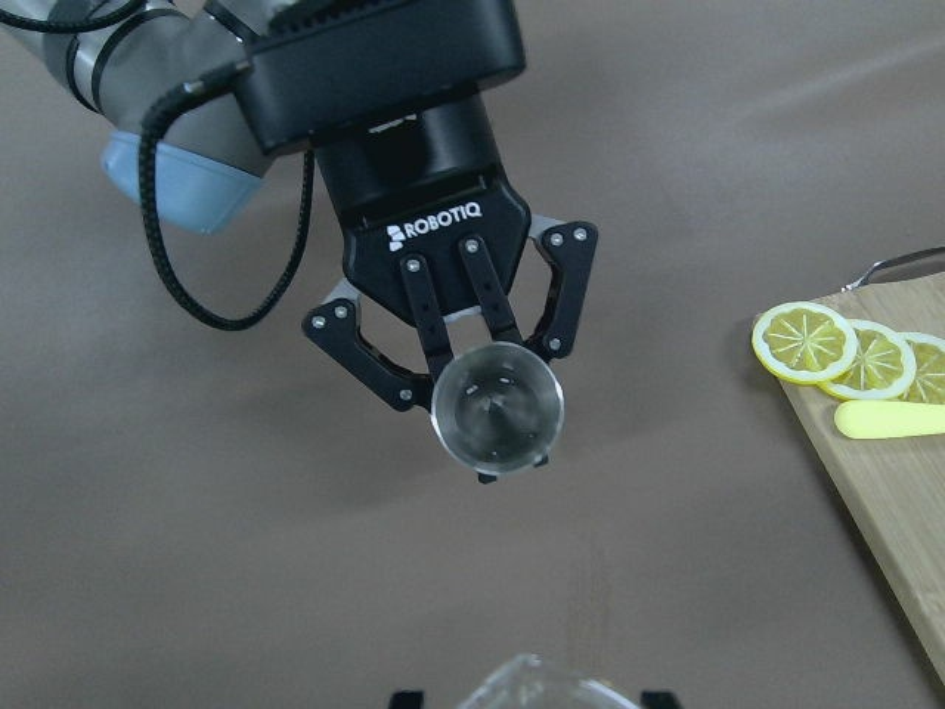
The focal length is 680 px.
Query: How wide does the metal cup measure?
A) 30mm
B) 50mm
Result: B)
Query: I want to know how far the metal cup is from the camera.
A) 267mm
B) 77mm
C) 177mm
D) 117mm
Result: A)
